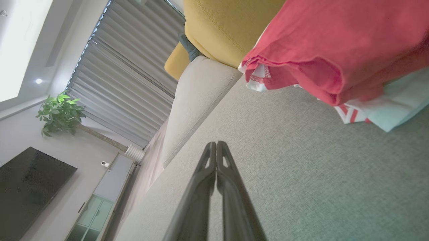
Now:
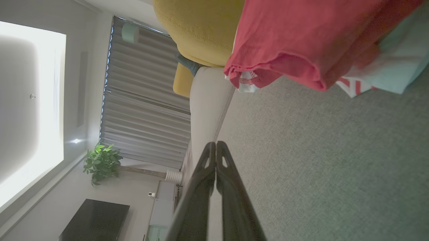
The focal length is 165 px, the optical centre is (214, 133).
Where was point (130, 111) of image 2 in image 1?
[111, 72]
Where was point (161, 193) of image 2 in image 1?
[115, 166]
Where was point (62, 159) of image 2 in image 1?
[15, 95]
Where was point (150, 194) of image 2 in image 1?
[104, 164]
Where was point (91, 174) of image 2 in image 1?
[44, 122]
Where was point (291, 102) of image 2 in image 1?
[288, 113]
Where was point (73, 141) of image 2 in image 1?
[35, 80]
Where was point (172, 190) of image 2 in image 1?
[128, 166]
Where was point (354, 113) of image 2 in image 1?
[343, 137]
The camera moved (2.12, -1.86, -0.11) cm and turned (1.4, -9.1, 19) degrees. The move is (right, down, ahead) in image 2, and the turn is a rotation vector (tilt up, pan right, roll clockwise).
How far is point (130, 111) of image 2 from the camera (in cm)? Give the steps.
Same point in image 1: (111, 72)
Lens distortion: small
With the camera's turn undone = (111, 72) rotated by (-1.4, 9.1, -19) degrees = (133, 111)
Disparity in x = 133 - 130 = 3 px, too small to triangulate
Depth ~ 379.3 cm
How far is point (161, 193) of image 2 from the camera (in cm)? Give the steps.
Same point in image 1: (115, 166)
Lens distortion: small
With the camera's turn undone = (115, 166) rotated by (-1.4, 9.1, -19) degrees = (162, 192)
Disparity in x = 162 - 161 = 1 px, too small to triangulate
Depth ~ 302.1 cm
